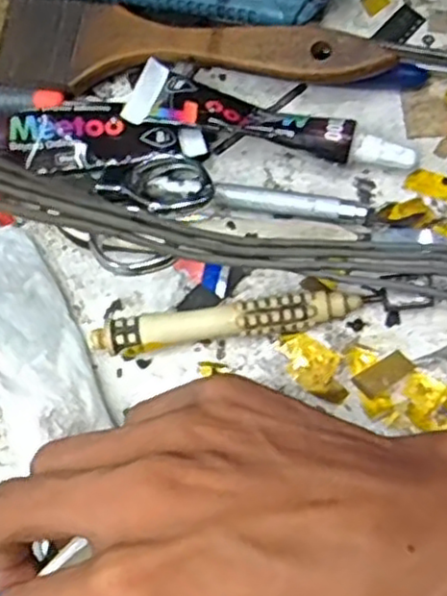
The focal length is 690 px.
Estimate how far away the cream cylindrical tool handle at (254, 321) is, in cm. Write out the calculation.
Edge pixels: (89, 340), (381, 299)
Actual size ≈ 10.4 cm
Size in pixels = √((381 - 89)² + (340 - 299)²) = 295 px
Distance = focal length × actual size / size in pixels = 690 × 10.4 / 295 = 24.3 cm
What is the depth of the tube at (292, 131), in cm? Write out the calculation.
Edge pixels: (134, 84), (411, 169)
Actual size ≈ 11.1 cm
Size in pixels = √((411 - 134)² + (169 - 84)²) = 290 px
Distance = focal length × actual size / size in pixels = 690 × 11.1 / 290 = 26.4 cm
